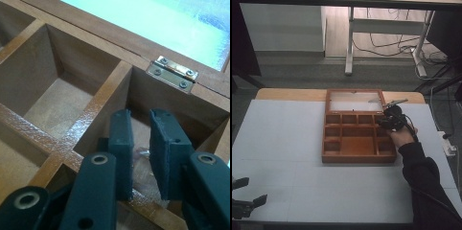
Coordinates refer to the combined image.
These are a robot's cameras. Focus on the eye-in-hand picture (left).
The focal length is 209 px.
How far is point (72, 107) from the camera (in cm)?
15.8
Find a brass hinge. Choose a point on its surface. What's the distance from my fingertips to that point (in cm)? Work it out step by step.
Where the fingertips would meet: pixel (137, 126), depth ≈ 11.2 cm
Brass hinge: pixel (172, 72), depth ≈ 11.4 cm
Ahead = object depth - fingertip depth = 11.4 - 11.2 = 0.2 cm
Right of the fingertips ≈ 1.9 cm
Down from the fingertips ≈ -3.0 cm
Straight-line distance = sqrt(ahead^2 + right^2 + down^2) = sqrt(0.2^2 + 1.9^2 + (-3.0)^2) = 3.6 cm
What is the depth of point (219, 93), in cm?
10.8
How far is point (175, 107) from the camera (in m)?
0.123
